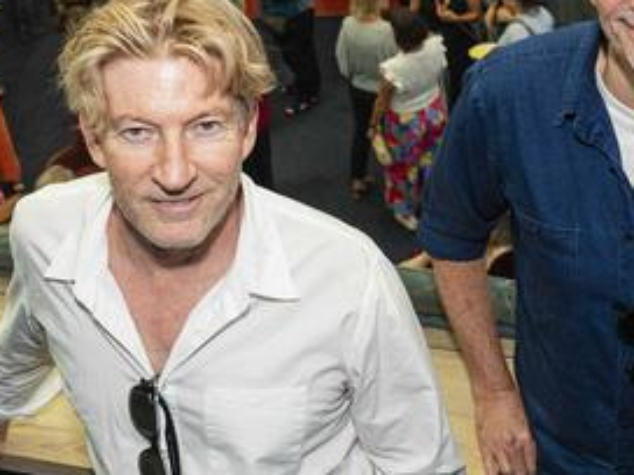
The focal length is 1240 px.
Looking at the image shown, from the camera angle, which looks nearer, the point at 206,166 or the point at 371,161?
the point at 206,166

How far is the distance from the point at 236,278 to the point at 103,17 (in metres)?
0.42

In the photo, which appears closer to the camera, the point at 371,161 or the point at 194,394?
the point at 194,394

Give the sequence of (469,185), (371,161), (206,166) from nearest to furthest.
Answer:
(206,166) → (469,185) → (371,161)

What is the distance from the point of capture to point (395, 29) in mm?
6528

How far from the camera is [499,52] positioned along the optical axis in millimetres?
1972

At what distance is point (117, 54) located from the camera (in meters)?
1.72

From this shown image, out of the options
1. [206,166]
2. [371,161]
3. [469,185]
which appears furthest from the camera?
[371,161]

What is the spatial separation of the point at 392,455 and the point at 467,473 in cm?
39

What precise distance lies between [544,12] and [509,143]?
16.9 feet

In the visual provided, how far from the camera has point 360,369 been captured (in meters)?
1.86

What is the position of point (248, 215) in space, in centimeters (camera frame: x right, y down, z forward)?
(-10, -3, 189)

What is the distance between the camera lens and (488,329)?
2.25 metres

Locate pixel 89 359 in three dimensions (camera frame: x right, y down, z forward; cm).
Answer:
(-36, 19, 201)

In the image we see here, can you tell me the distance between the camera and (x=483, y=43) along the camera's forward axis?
7757 mm

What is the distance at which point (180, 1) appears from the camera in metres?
1.73

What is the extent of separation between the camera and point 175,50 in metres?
1.70

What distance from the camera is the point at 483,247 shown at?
2.18 meters

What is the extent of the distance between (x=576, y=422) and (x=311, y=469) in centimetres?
47

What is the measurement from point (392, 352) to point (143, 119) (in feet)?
1.64

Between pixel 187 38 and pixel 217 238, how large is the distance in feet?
1.10

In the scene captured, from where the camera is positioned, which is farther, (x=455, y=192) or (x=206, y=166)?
(x=455, y=192)

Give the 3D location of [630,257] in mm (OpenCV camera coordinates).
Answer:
(487, 32, 1908)
